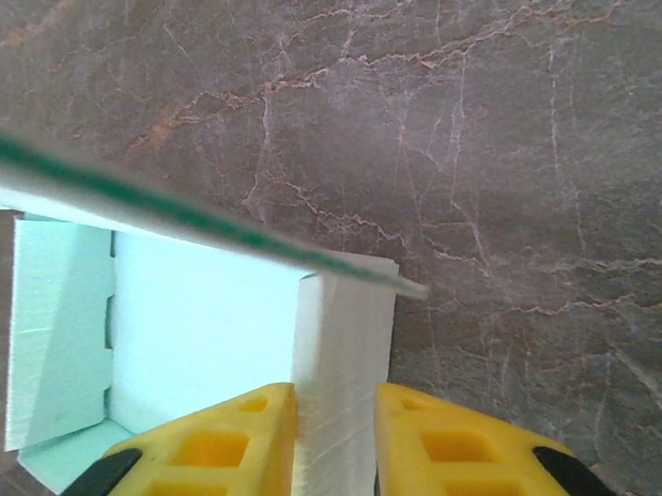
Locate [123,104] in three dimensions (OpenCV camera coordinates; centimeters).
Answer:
(-9.9, -6.9, 19.8)

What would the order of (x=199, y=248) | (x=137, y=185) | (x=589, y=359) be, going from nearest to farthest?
1. (x=589, y=359)
2. (x=199, y=248)
3. (x=137, y=185)

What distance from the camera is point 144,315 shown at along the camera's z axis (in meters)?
0.186

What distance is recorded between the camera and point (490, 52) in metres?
0.109

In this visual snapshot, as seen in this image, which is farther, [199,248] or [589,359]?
[199,248]

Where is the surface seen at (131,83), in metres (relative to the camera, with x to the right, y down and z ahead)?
(-0.094, -0.077, 0.195)

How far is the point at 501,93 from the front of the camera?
0.108 m

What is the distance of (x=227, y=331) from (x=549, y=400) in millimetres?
110

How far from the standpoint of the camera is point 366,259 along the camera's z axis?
0.121 m

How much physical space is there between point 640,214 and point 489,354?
0.049 meters

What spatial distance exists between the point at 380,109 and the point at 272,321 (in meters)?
0.080

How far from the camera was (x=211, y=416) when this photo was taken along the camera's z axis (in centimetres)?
7.5

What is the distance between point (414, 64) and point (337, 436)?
10.4 centimetres

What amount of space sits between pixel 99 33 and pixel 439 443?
0.782 feet

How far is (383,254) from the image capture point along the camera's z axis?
127 millimetres

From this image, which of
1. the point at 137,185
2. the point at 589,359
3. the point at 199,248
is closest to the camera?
the point at 589,359

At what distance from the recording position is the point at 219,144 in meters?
0.164

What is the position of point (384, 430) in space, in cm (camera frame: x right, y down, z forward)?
(1.0, 3.4, 7.7)

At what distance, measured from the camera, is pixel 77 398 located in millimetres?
192

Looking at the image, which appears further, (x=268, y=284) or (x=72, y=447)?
(x=72, y=447)

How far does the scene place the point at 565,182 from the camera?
10.0cm

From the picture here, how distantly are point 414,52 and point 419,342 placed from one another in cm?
8.4

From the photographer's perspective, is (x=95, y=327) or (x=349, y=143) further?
(x=95, y=327)
